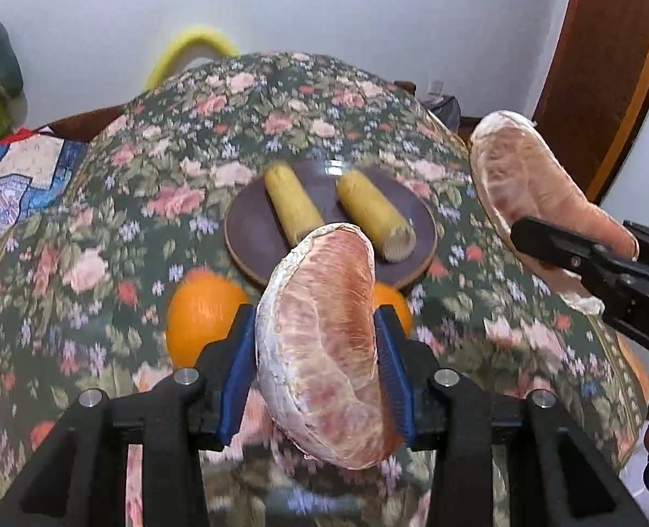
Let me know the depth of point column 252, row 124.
~17.8 inches
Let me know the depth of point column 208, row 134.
~16.6 inches
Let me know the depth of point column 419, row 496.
~6.2 inches
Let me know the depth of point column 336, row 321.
~4.2 inches
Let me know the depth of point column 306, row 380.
~3.7 inches
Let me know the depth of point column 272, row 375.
~3.8 inches
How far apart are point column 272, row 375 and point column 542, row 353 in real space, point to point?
~9.8 inches
